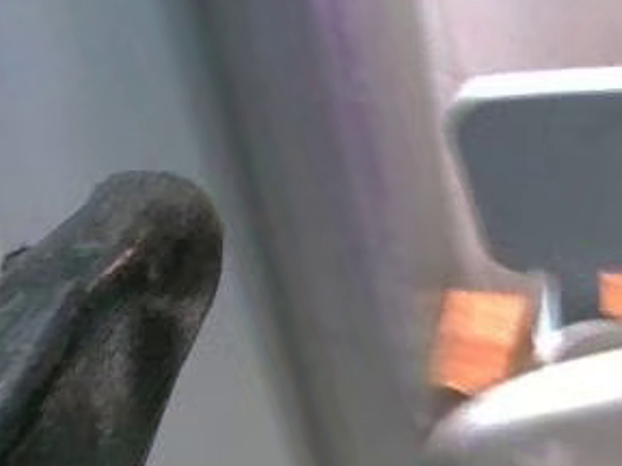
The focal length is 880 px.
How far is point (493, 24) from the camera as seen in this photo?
940 mm

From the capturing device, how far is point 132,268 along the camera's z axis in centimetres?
8.1

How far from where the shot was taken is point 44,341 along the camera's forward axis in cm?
6.9

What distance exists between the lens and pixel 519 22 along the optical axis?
3.053 feet

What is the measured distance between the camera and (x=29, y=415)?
0.064m

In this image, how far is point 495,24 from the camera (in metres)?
0.939

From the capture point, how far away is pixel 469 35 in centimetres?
95.4

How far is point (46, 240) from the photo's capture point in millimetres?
85

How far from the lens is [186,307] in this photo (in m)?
0.097
